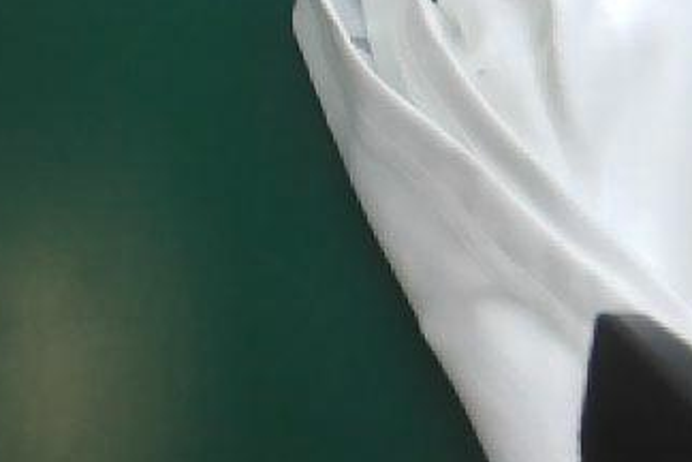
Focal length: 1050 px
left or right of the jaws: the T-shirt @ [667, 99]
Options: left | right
right
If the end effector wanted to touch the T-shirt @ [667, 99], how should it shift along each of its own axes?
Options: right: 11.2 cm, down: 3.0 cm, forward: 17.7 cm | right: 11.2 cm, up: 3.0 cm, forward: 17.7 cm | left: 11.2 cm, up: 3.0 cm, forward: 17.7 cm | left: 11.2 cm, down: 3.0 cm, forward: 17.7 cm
right: 11.2 cm, down: 3.0 cm, forward: 17.7 cm
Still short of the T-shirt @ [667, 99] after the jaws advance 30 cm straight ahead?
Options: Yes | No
No
